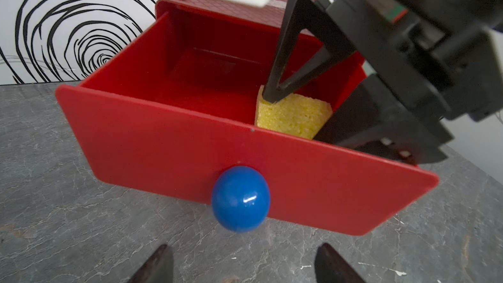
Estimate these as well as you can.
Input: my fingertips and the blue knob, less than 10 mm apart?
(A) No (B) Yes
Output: (A)
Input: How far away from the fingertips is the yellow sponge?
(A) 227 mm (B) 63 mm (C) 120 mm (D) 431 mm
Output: (C)
